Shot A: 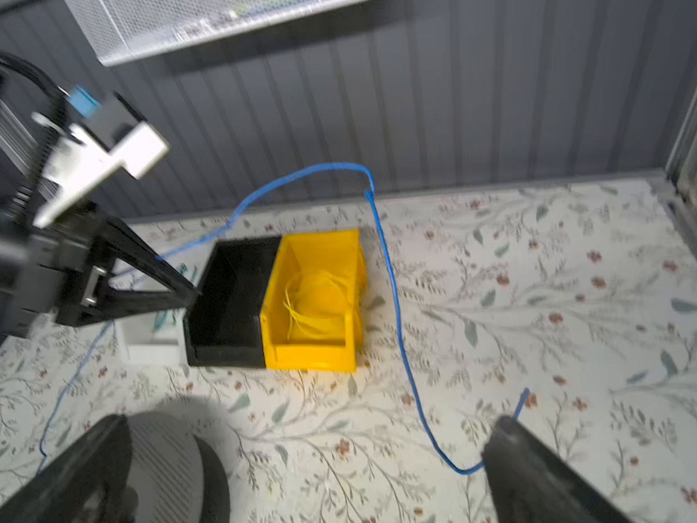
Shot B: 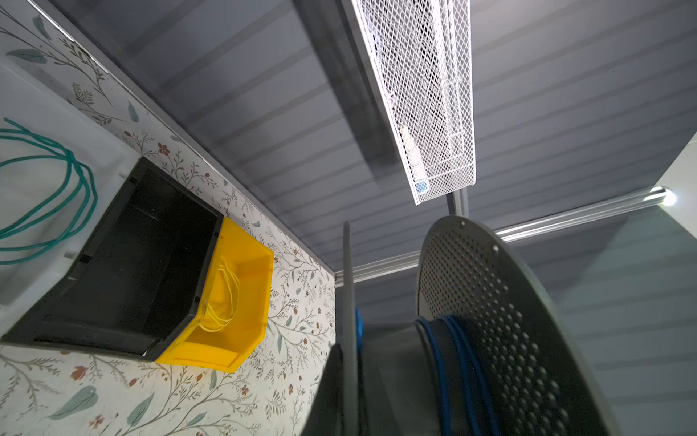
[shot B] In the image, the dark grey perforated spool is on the right.
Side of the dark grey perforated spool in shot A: left.
